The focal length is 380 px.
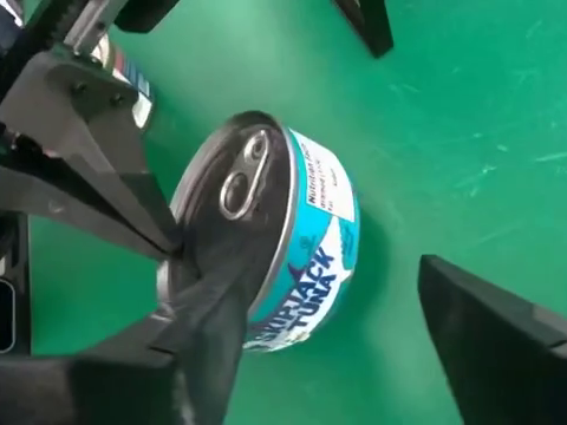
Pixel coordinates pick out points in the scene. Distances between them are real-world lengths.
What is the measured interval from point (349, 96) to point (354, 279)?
95 mm

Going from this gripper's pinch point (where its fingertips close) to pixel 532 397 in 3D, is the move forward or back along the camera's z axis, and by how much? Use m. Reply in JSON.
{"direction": "back", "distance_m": 0.048}

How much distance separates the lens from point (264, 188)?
12.8 cm

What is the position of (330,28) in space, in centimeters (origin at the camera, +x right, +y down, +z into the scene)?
(2.7, -10.5, 21.8)

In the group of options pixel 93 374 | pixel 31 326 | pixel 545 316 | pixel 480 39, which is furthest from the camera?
pixel 31 326

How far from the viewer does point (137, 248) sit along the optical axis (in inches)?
6.22

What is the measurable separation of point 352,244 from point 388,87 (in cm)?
9.8

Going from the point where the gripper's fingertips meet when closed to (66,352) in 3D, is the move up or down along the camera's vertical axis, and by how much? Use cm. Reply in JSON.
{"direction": "down", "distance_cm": 5.6}

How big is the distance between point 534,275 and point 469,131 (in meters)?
0.066

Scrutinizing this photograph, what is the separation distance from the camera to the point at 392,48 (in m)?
0.194

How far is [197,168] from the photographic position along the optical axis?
6.24 inches

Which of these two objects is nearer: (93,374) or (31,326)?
(93,374)

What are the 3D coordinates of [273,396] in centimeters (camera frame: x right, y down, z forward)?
(-0.4, 7.4, 15.6)

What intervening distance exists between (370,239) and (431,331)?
7.0 cm

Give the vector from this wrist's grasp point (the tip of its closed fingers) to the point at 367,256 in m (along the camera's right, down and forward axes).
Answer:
(0.019, 0.001, 0.052)

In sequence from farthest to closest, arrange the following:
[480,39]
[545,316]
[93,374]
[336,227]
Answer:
[480,39] > [336,227] > [545,316] > [93,374]

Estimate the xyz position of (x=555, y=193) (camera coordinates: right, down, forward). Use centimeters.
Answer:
(10.3, -0.7, 13.9)

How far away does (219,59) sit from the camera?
0.813 ft

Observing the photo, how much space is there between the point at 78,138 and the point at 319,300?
10.7 cm

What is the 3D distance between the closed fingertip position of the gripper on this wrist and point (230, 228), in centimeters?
4.8

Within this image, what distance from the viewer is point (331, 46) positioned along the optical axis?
0.697 feet

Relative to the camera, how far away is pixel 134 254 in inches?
8.50

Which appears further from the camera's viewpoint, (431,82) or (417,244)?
(431,82)

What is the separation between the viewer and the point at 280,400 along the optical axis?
15.4 cm

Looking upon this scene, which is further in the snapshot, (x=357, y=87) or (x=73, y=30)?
(x=357, y=87)

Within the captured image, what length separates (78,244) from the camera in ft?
0.778

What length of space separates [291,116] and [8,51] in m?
0.121
